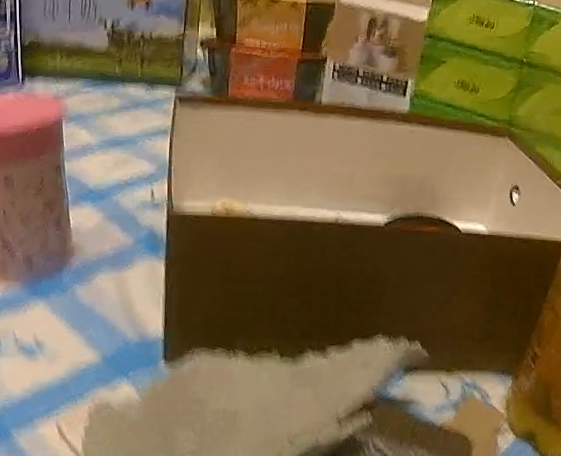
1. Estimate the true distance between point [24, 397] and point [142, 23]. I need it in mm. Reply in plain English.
Point [142, 23] lies at a distance from point [24, 397] of about 725 mm.
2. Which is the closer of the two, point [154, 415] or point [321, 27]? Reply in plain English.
In the depth comparison of point [154, 415] and point [321, 27], the closer one is point [154, 415].
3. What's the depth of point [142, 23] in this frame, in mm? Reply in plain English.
From the viewpoint of this photo, point [142, 23] is 959 mm away.
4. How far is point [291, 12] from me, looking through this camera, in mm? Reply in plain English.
The camera sees point [291, 12] at a depth of 928 mm.
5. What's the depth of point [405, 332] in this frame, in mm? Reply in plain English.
Seen from the camera, point [405, 332] lies at a depth of 434 mm.
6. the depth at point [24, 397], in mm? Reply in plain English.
From where the picture was taken, point [24, 397] is about 378 mm away.
